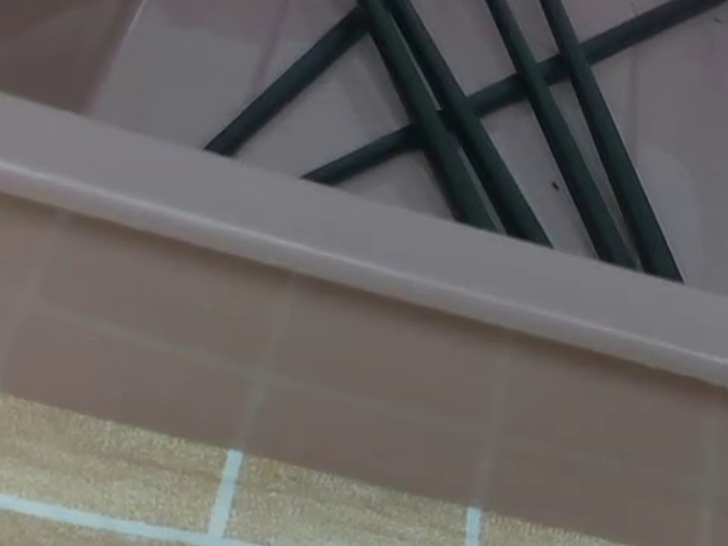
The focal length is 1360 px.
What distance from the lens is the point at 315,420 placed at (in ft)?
0.795

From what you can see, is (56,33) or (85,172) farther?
(56,33)

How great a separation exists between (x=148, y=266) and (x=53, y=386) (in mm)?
55

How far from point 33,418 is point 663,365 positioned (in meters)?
0.126

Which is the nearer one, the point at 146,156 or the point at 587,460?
the point at 146,156

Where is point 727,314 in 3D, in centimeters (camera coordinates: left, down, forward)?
(-5.1, 0.6, 18.7)

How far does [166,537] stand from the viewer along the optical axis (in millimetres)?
246

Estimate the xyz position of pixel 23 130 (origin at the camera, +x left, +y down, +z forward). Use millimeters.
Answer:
(43, -18, 181)

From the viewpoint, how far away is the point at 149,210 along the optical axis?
178mm

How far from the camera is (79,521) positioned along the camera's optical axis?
0.801 ft

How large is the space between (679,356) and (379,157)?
15.8 centimetres

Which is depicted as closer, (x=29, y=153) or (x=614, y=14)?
(x=29, y=153)

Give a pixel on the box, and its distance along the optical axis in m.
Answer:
(498, 287), 0.181 m

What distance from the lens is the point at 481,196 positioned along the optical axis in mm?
327

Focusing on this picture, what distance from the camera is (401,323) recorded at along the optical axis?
0.673 ft

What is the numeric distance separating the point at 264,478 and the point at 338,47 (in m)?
0.140

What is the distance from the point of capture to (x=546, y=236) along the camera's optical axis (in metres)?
0.325

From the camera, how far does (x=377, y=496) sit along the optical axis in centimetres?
26.2
